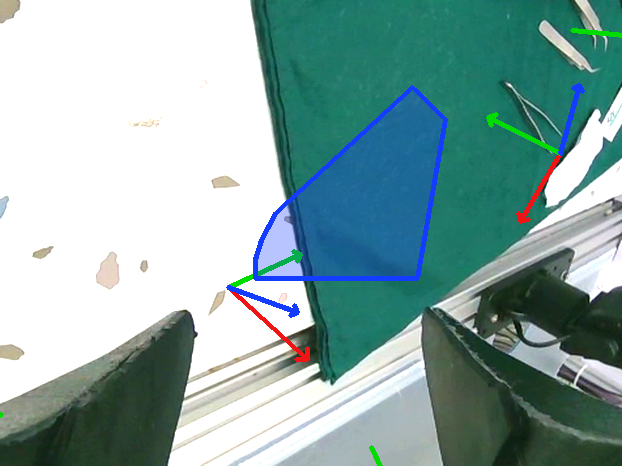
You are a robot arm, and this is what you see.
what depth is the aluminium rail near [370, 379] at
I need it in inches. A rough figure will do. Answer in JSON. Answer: {"answer_in": 18}
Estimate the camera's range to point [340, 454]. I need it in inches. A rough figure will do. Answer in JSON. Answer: {"answer_in": 19}
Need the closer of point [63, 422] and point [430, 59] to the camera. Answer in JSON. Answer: {"answer": "point [63, 422]"}
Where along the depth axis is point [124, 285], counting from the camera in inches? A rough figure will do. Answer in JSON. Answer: {"answer_in": 10}
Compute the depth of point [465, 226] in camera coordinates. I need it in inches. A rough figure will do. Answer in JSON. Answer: {"answer_in": 18}
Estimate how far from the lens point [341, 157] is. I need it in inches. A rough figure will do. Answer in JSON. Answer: {"answer_in": 12}
